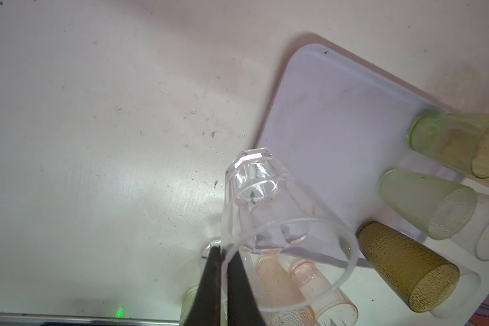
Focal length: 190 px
Input: What's the actual width across the amber tumbler near (421, 276)? A rough figure will do. Spell it out.
Output: Seven centimetres
Input: Camera-to-amber tumbler near (421, 276) range? A rough figure will do. Spell it out.
Output: Twenty-four centimetres
